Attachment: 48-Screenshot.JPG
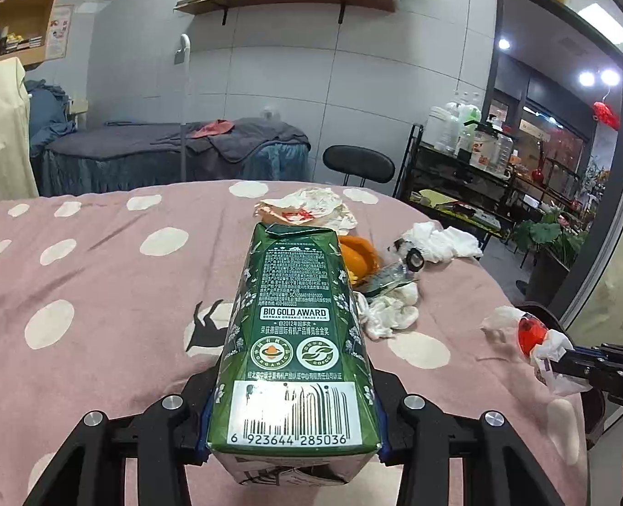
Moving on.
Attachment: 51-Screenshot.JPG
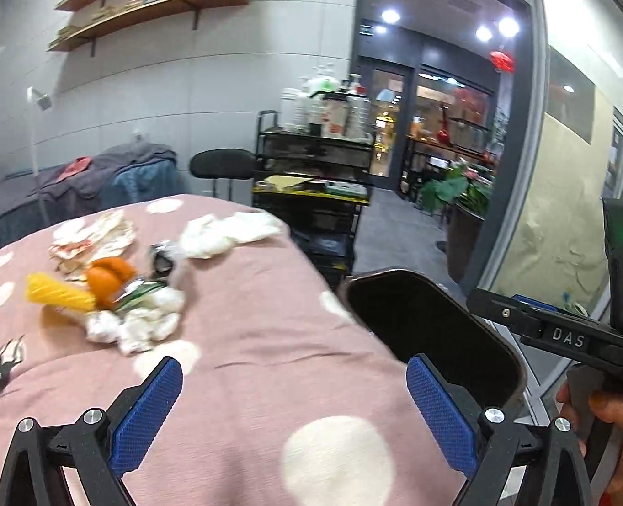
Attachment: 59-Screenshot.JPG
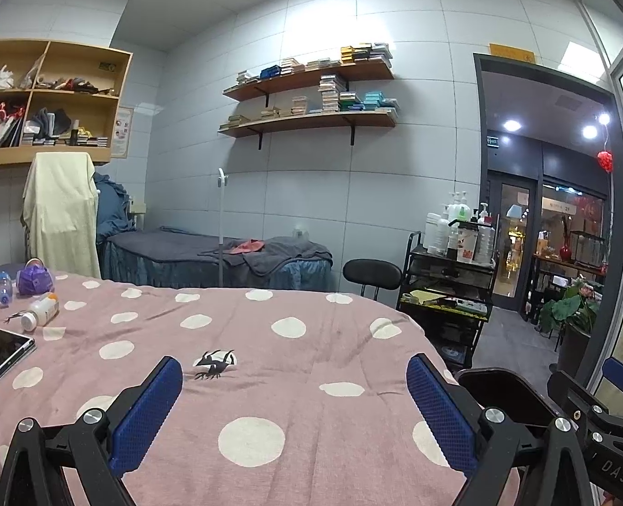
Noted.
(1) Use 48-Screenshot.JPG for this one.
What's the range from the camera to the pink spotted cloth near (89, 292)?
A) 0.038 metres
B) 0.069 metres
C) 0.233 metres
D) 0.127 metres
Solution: C
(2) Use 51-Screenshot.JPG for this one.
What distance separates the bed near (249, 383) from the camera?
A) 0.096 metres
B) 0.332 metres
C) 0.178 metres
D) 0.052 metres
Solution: C
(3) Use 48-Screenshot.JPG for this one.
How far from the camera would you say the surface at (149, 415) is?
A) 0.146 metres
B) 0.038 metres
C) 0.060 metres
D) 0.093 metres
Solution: C
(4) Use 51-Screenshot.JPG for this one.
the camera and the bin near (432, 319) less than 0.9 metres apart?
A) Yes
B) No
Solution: A
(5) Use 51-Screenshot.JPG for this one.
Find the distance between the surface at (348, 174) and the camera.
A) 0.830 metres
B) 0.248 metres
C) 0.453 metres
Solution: A
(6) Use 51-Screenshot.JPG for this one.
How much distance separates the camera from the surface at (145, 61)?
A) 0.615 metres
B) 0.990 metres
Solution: B
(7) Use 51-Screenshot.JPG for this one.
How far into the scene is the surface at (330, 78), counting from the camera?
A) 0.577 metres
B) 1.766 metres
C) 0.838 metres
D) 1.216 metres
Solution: C
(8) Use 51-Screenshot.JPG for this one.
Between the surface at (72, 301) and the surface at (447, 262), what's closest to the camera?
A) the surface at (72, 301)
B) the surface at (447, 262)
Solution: A
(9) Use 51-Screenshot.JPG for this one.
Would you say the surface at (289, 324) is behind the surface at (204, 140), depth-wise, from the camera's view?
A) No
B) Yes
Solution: A
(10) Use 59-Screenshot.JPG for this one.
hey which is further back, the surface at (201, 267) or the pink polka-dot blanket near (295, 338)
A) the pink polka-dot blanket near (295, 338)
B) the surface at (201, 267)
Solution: B
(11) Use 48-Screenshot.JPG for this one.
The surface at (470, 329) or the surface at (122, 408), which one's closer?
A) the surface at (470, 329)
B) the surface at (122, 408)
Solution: B
